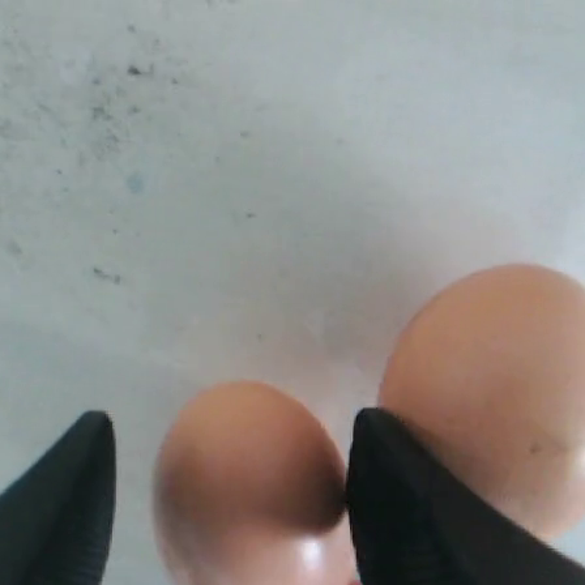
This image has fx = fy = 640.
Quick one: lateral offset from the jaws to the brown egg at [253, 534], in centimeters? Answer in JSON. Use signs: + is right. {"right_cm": 0.3}
